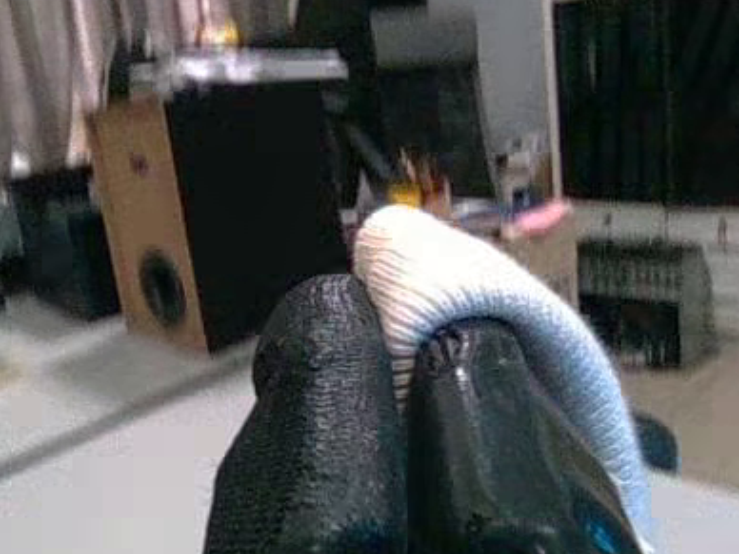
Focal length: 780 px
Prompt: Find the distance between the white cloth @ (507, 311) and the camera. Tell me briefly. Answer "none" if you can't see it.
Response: The white cloth @ (507, 311) sits about 8.3 cm away.

